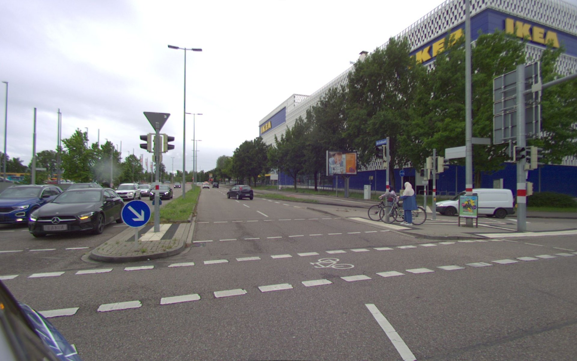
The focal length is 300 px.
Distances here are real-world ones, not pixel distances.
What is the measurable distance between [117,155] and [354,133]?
53.6 meters

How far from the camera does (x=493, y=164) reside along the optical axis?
25099 mm

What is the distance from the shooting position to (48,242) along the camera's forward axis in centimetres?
842

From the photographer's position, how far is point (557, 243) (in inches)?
339

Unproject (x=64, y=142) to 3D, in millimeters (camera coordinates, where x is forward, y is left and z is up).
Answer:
(50030, 36607, 5981)

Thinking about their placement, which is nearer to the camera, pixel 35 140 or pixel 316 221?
pixel 316 221

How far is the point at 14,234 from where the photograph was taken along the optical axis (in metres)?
9.82

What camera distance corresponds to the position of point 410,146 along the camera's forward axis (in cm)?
2987

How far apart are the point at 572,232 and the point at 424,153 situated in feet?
69.7

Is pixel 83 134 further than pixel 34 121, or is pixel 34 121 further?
pixel 83 134

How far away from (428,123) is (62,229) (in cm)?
2721

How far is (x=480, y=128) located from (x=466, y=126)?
3.87 ft

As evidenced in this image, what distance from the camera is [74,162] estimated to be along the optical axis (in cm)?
5023

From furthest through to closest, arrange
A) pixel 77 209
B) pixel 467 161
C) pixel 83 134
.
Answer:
pixel 83 134 → pixel 467 161 → pixel 77 209

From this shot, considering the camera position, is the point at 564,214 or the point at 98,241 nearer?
the point at 98,241

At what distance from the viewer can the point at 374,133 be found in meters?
33.2

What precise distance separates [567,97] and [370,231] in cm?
2714

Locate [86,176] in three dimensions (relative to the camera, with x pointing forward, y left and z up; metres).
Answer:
(50.54, 33.39, 0.51)

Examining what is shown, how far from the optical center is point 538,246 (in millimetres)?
8042

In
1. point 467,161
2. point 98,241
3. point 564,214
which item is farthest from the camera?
point 467,161

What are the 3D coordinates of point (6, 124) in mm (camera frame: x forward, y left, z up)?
(39394, 36461, 7001)

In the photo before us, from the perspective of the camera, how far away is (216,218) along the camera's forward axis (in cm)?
1420

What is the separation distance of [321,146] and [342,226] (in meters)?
35.3
